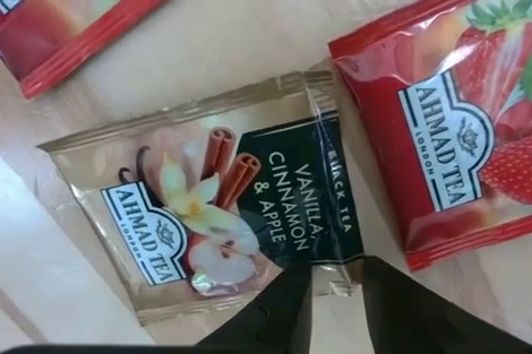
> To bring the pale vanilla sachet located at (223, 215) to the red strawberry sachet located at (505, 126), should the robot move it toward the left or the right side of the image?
Right
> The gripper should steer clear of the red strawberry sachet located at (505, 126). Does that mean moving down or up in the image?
Down
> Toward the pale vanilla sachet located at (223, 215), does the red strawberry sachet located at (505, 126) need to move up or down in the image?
Down
